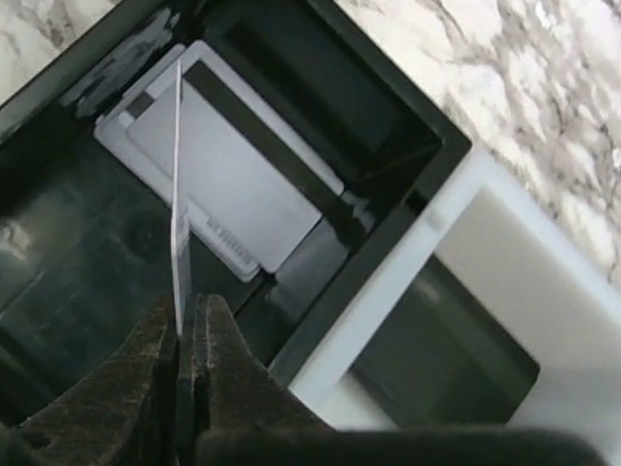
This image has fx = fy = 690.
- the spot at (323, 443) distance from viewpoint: 1.3 inches
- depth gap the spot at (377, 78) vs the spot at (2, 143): 2.3 inches
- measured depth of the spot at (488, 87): 14.2 inches
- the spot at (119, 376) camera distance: 3.7 inches
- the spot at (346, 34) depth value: 9.5 inches
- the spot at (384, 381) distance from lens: 11.6 inches
